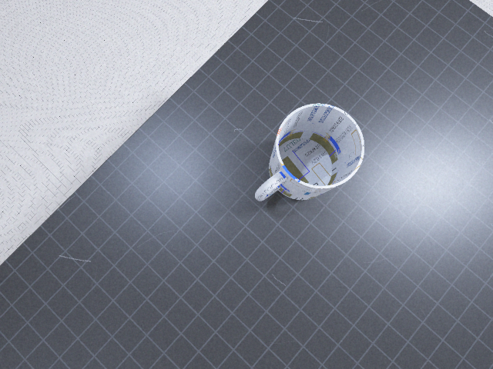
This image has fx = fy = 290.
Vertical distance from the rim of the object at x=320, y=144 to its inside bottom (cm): 8.9
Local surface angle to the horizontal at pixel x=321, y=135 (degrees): 90
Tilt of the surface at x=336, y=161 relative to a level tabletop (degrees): 90
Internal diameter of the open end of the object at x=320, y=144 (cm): 7.0
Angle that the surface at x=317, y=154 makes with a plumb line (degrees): 90
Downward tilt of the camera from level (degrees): 81
